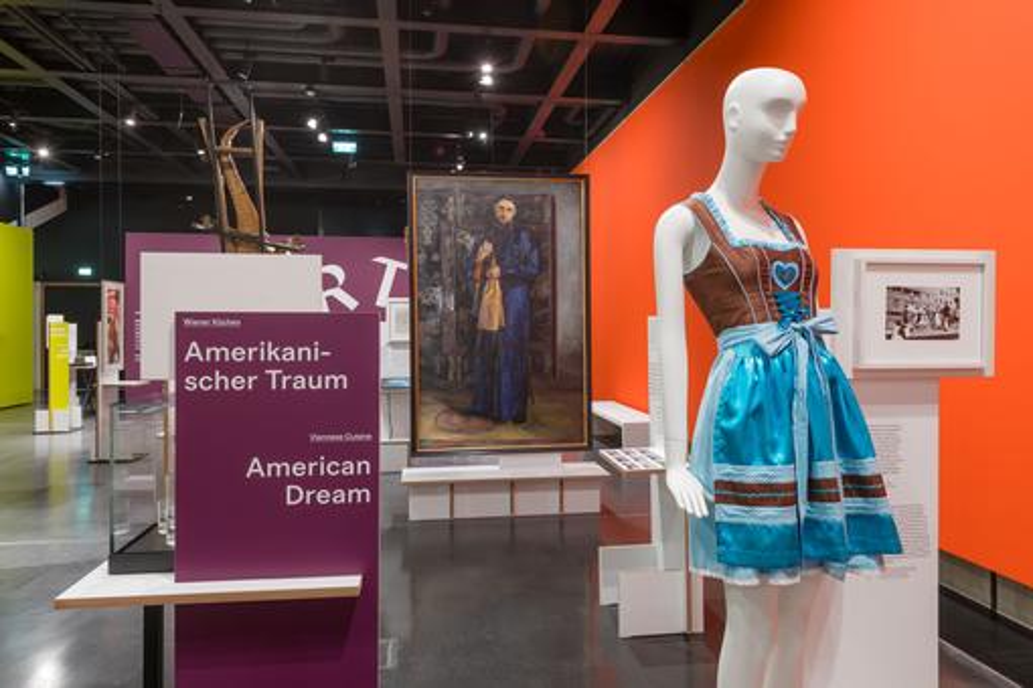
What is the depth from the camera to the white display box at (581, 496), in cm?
489.8
